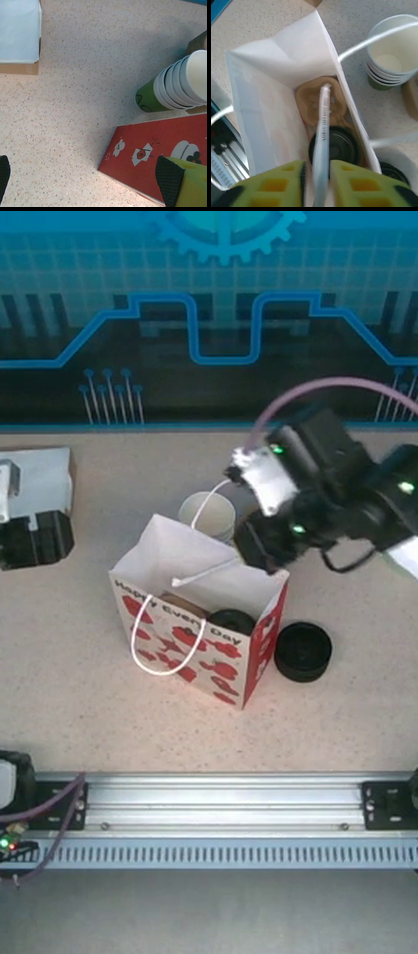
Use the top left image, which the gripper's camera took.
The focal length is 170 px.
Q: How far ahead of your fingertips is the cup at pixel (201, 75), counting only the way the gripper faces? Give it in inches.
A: 8.1 in
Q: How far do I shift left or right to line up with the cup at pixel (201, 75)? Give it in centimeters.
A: Right 19.7 cm
